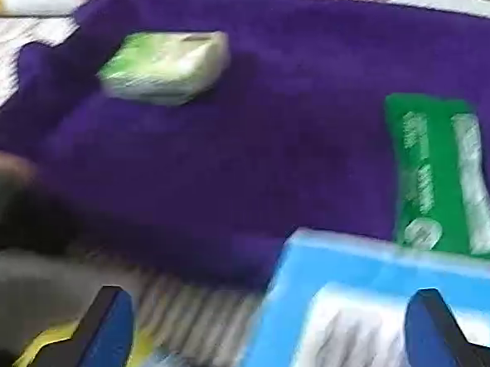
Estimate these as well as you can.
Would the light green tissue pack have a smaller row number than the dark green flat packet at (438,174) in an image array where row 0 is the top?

yes

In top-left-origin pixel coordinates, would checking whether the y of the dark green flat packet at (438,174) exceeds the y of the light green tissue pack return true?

yes

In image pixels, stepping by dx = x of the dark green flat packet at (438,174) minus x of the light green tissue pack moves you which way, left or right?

right

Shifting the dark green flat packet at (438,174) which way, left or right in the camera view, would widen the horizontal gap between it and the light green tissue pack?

right

